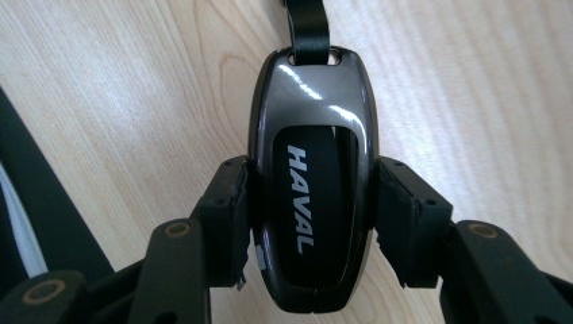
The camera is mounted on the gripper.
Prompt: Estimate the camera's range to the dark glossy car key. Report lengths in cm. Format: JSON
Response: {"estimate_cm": 7.9}

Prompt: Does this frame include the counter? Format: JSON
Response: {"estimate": true}

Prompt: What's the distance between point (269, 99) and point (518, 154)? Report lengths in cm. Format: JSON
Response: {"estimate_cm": 11.9}

